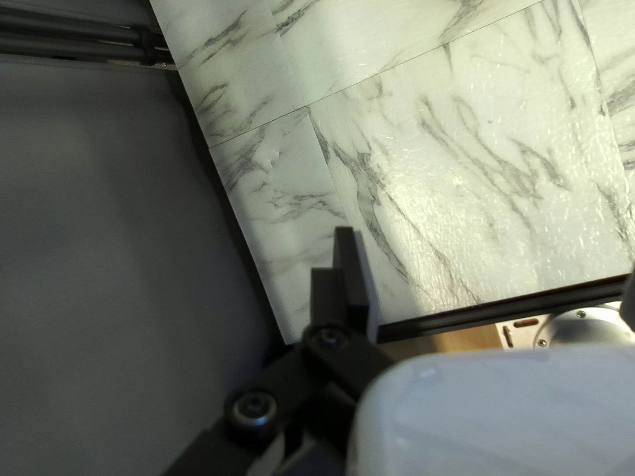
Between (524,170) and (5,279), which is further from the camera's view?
(524,170)

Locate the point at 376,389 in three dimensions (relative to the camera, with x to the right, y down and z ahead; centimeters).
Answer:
(0.9, 2.4, 7.6)

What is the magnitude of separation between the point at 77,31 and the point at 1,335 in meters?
0.348

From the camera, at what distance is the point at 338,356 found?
97 mm

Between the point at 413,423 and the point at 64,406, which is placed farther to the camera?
the point at 64,406

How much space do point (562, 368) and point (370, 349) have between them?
36 mm

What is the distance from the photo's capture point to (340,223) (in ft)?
2.088

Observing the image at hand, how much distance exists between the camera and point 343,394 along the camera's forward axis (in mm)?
94

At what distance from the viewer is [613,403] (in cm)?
7.0

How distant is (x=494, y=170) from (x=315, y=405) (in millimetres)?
518

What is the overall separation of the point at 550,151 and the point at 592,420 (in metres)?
0.531

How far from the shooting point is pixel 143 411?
48.0 cm

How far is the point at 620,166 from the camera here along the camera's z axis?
0.521 m

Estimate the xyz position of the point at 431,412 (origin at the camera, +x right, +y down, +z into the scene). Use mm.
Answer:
(17, 25, 69)

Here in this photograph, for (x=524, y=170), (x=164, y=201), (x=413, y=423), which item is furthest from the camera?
(x=164, y=201)

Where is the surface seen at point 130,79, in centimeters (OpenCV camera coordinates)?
(-23.9, -20.3, 60.3)

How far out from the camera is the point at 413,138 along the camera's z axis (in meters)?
0.581

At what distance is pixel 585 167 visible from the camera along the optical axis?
1.744 feet

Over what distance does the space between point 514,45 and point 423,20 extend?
0.101m

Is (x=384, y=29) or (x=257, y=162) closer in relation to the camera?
(x=384, y=29)

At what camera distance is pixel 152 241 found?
21.94 inches

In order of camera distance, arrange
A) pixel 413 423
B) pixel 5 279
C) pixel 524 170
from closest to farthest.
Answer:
pixel 413 423, pixel 5 279, pixel 524 170

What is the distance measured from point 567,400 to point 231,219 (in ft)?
2.135
